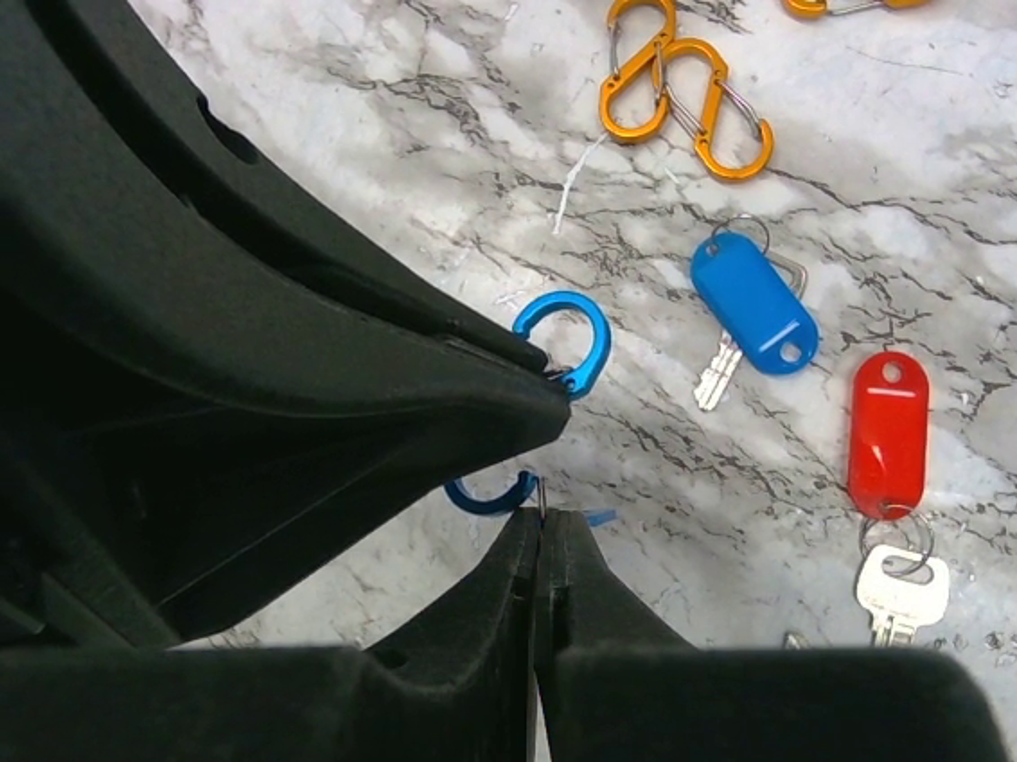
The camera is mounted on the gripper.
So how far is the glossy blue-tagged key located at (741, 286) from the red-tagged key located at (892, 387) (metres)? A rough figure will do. 0.05 metres
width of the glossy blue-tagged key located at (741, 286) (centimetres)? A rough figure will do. 2 centimetres
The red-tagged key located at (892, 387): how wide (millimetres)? 21 millimetres
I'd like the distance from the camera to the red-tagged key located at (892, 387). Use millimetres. 204 millimetres
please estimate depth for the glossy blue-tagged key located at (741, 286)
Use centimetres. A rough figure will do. 21 centimetres
